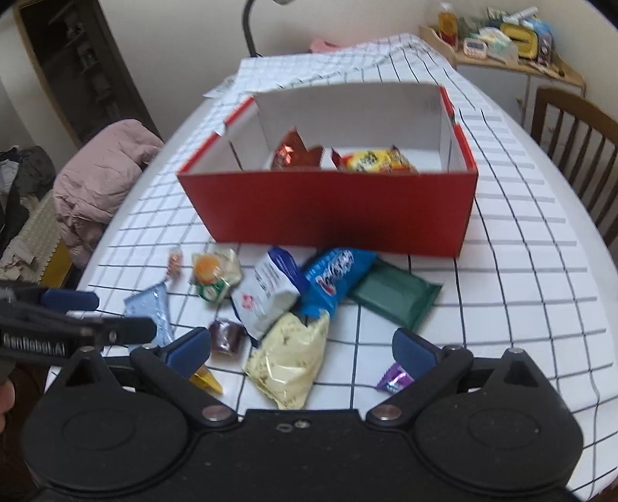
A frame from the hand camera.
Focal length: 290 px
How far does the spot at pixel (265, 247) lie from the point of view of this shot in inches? 12.9 inches.
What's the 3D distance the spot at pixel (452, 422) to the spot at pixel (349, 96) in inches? 16.1 inches.
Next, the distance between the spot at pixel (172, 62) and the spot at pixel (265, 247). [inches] 46.6 inches.
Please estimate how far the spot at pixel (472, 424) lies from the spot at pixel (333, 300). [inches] 7.3 inches.
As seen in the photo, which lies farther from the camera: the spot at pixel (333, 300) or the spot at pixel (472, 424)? The spot at pixel (333, 300).
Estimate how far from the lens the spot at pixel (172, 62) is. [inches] 36.9 inches.
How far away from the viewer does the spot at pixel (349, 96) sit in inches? 13.9 inches.
